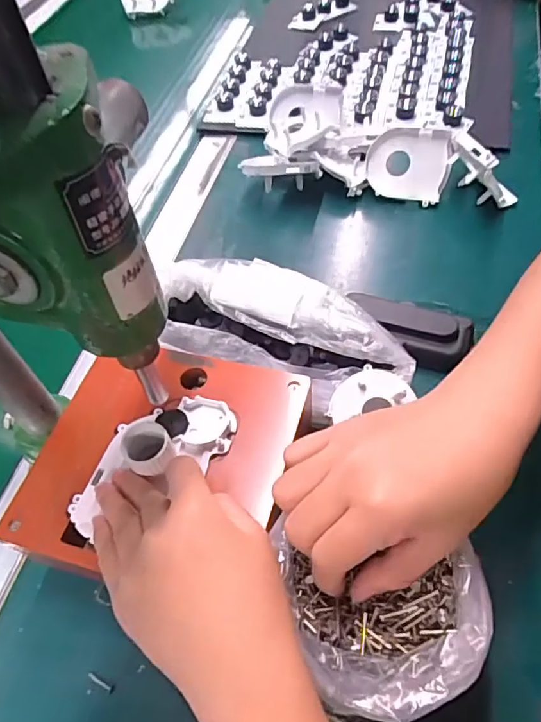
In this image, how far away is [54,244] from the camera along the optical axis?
0.18 meters

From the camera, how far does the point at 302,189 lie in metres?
0.54

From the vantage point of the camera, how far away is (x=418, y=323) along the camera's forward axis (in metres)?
0.41

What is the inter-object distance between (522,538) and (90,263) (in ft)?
0.97

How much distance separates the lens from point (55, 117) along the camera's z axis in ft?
0.49

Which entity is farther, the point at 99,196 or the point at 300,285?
the point at 300,285

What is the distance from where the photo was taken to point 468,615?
0.22 m

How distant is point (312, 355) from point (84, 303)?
0.796 feet

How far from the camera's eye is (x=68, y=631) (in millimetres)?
309

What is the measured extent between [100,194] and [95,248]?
0.062 feet

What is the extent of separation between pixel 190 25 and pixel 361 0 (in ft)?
0.94

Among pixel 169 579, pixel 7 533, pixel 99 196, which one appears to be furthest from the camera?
pixel 7 533

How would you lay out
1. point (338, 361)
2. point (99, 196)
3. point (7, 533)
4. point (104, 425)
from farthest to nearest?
point (338, 361)
point (104, 425)
point (7, 533)
point (99, 196)

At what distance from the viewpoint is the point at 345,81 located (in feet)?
2.19

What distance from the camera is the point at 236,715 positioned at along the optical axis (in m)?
0.19

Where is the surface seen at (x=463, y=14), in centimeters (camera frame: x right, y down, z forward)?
(25.9, -46.2, 73.1)

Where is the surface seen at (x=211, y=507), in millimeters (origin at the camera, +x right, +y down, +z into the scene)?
(-27, 68, 227)

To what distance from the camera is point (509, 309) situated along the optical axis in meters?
0.31

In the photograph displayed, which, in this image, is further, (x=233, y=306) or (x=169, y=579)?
(x=233, y=306)

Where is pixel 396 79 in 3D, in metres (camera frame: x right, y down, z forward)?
(0.154, -0.342, 0.658)

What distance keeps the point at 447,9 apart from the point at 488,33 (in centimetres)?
6.9

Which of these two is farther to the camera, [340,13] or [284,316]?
[340,13]

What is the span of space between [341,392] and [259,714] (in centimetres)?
21.4
